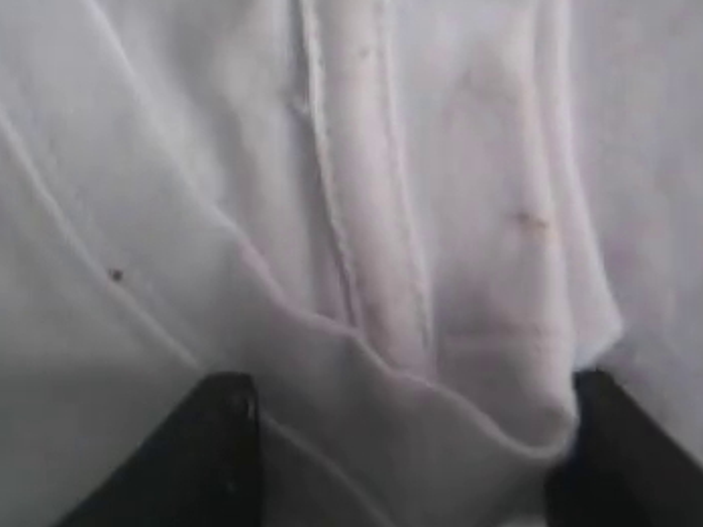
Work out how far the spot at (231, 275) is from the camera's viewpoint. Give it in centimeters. 11.8 centimeters
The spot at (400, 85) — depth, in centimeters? 11.4 centimeters
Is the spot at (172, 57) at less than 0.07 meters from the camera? no
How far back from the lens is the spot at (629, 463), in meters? 0.094 meters
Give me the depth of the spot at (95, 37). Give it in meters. 0.117 meters
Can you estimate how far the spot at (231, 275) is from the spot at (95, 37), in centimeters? 3.2 centimeters
